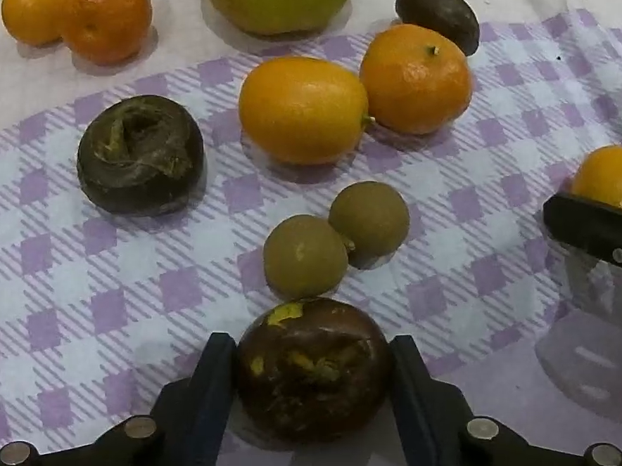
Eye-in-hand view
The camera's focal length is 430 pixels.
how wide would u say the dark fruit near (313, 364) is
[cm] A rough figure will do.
4 cm.
